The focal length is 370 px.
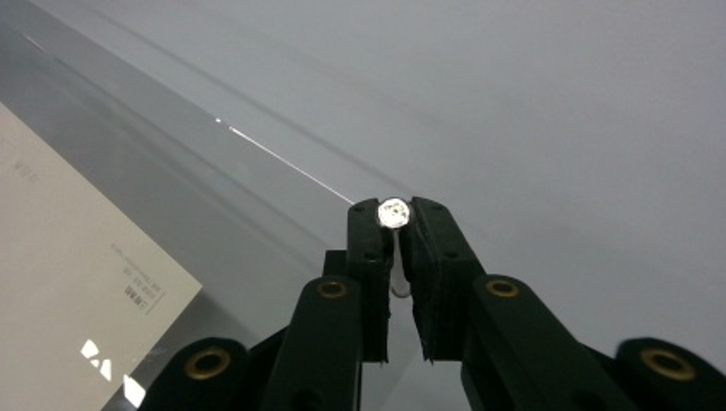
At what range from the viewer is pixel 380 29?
236mm

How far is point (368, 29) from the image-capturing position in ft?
0.78

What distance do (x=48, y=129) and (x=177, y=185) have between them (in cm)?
9.7

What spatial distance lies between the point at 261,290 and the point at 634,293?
0.547 feet

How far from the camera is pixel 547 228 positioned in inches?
6.94

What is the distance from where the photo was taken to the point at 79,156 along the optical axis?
0.21m

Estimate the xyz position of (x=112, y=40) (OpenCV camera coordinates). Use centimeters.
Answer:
(-16.8, -11.1, 24.8)

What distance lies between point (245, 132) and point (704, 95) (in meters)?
0.25

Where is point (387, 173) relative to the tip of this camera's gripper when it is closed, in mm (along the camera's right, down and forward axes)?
(4, -23, 81)

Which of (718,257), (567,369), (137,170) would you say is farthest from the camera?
(137,170)

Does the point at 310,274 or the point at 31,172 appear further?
the point at 31,172

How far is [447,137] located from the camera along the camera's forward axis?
0.657 ft

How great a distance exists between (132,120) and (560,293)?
247 mm

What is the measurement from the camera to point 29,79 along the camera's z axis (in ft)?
0.78

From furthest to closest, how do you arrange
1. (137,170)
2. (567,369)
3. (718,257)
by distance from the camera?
(137,170) > (718,257) > (567,369)

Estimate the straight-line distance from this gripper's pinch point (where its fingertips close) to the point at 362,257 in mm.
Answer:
37

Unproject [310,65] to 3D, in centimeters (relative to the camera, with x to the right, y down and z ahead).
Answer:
(-3.1, -8.5, 22.7)

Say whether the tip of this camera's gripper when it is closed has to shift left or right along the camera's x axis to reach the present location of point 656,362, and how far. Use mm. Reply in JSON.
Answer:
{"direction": "right", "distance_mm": 34}

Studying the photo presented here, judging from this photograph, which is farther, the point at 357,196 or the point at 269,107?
the point at 269,107

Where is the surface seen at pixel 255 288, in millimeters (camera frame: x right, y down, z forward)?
(-50, 39, 173)

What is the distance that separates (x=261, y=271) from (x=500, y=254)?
0.370 ft

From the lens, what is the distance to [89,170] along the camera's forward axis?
0.675 feet

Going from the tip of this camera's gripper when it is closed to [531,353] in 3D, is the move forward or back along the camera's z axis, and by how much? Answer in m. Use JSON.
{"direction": "back", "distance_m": 0.059}

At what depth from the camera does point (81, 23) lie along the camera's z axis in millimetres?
257

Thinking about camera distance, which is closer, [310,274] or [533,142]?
[310,274]

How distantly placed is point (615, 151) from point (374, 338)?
180mm

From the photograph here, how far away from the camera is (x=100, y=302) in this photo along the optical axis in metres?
0.17
